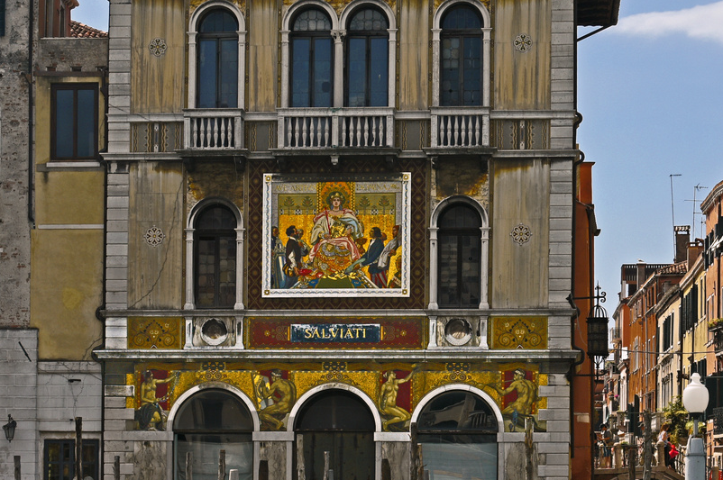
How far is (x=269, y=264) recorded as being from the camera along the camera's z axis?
2853cm

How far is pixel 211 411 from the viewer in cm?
2854

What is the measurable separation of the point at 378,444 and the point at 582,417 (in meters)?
4.28

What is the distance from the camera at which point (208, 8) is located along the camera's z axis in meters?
28.9

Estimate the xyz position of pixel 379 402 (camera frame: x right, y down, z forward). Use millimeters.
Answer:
(277, 2559, 28175)

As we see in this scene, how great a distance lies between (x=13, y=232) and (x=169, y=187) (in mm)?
2856

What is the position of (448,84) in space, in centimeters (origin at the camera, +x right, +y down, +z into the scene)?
(138, -248, 2850)

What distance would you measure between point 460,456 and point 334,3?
749 cm

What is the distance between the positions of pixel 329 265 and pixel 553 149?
13.1 ft

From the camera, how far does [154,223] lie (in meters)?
28.7

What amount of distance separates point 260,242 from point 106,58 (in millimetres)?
4110

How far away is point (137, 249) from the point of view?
2877cm

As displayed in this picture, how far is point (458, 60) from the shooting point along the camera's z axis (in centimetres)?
2851

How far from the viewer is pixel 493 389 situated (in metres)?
28.1

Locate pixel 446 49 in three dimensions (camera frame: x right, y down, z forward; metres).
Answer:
(1.36, -3.03, 28.53)

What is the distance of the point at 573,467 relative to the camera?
96.6ft

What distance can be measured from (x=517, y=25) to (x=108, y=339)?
8.25 metres

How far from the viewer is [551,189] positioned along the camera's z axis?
28141 mm

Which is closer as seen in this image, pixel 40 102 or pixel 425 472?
pixel 425 472
